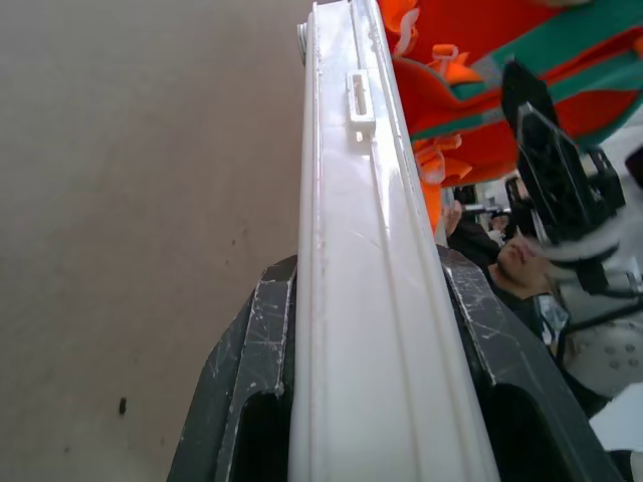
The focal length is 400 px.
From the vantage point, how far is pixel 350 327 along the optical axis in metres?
0.06

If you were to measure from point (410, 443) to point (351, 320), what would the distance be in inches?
0.76

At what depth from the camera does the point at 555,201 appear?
21.8cm

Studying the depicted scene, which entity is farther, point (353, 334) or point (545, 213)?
point (545, 213)

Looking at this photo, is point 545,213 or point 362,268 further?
point 545,213

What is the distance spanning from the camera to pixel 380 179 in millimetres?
83

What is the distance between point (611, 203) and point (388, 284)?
0.687 ft

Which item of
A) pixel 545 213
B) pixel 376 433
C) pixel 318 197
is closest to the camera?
pixel 376 433

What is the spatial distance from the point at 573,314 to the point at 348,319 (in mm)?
270

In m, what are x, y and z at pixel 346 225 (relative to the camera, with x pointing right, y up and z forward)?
(0.005, 0.003, 0.075)

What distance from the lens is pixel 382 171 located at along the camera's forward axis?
8.4 centimetres

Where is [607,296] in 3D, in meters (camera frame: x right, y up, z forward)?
(0.184, -0.035, 0.252)

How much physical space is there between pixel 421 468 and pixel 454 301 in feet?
0.09

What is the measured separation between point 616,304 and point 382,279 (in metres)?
0.27

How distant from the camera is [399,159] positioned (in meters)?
0.09

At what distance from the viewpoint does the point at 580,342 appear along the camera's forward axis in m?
0.28

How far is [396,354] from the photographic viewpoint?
2.38 inches

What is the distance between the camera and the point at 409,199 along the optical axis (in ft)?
0.26

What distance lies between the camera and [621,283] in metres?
0.24

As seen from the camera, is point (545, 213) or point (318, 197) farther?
point (545, 213)

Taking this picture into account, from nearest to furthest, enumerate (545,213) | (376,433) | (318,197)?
(376,433) < (318,197) < (545,213)

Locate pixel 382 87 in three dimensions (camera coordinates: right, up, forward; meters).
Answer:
(0.016, 0.041, 0.105)
